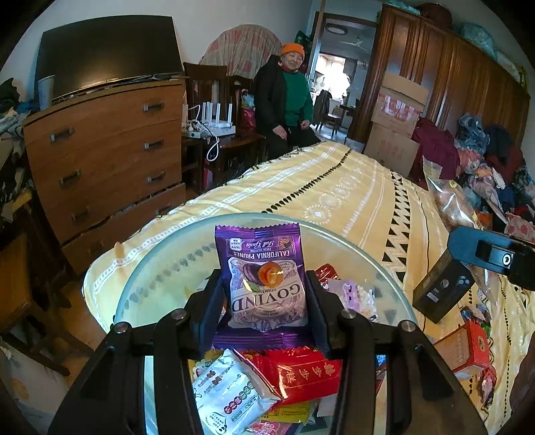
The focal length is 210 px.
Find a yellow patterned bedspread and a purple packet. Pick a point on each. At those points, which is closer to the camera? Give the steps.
Yellow patterned bedspread: pixel (331, 186), depth ≈ 69.8 cm
Purple packet: pixel (260, 262), depth ≈ 11.0 cm
Depths: 11.0 < 69.8
Closer: purple packet
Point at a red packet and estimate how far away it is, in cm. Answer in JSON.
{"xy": [300, 372], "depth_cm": 16.3}
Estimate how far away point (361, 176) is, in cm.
86.4
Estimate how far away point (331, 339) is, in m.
0.065
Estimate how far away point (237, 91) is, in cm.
153.6
